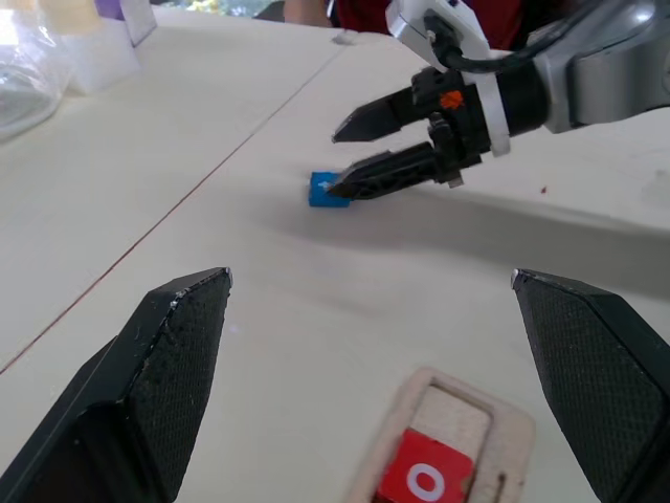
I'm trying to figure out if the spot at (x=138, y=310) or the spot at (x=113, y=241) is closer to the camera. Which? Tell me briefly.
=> The spot at (x=138, y=310), by the look of it.
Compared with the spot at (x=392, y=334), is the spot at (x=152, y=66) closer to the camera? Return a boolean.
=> false
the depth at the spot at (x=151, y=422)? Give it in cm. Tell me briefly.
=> The depth is 6.3 centimetres.
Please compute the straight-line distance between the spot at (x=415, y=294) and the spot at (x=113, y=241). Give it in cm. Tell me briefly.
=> 20.0 centimetres or so.
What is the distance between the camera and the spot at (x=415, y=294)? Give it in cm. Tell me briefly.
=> About 24.1 centimetres.
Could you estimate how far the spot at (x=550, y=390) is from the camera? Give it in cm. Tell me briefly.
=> Looks like 8.6 centimetres.
